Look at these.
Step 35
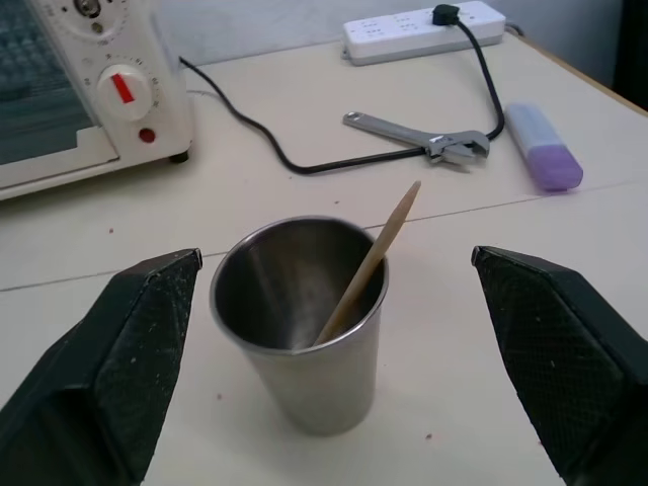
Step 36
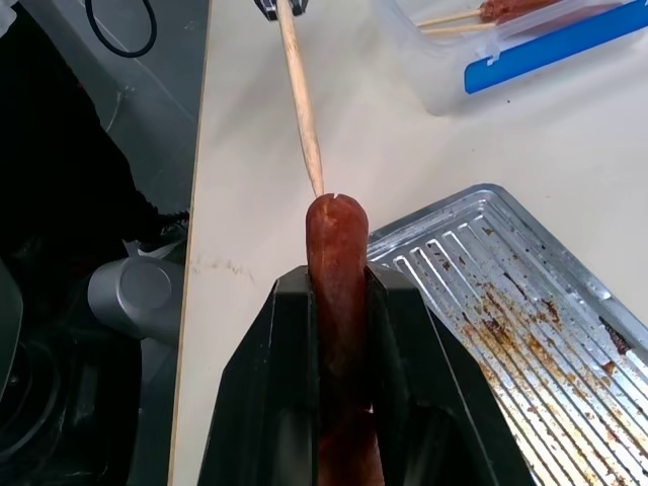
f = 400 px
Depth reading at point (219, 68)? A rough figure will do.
41 centimeters
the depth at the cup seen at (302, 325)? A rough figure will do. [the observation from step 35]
19 centimeters
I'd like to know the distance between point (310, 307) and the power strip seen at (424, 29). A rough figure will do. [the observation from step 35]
45 centimeters
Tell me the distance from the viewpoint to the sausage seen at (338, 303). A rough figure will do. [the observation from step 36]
8 centimeters
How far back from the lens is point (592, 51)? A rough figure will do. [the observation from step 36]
31 centimeters
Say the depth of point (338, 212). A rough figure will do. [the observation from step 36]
9 centimeters
